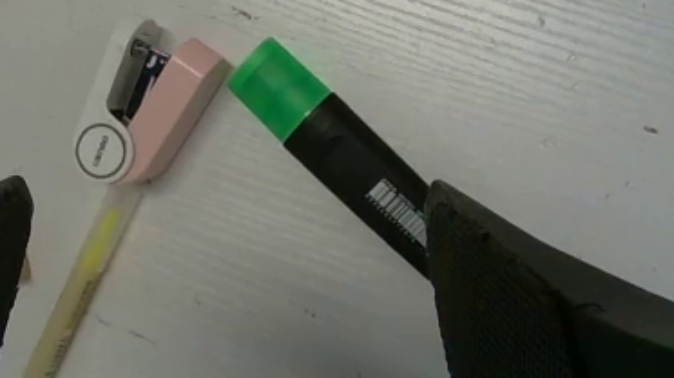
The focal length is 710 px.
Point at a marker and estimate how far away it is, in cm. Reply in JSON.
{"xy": [298, 107], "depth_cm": 25.9}
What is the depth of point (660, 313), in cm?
8.2
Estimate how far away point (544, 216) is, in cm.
25.1
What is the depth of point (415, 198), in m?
0.251
